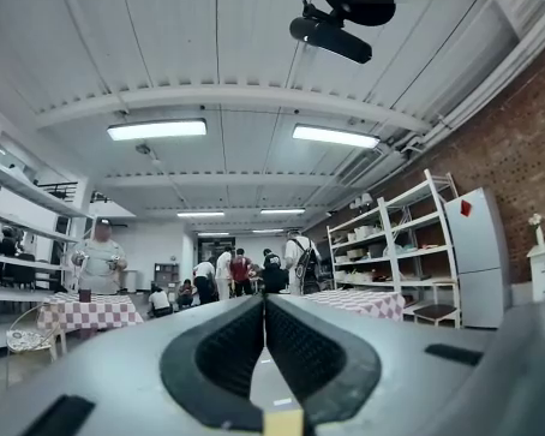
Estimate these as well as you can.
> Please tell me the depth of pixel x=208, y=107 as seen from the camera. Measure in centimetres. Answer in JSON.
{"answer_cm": 187.2}
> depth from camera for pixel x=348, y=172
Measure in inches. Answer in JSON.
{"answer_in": 134.0}
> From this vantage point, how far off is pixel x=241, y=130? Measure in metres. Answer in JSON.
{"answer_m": 2.345}
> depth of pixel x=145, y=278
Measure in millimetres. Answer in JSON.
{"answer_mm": 4839}
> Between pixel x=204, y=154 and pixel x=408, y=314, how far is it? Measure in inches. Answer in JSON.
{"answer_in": 163.6}
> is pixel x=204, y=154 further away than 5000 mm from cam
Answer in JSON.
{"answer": false}
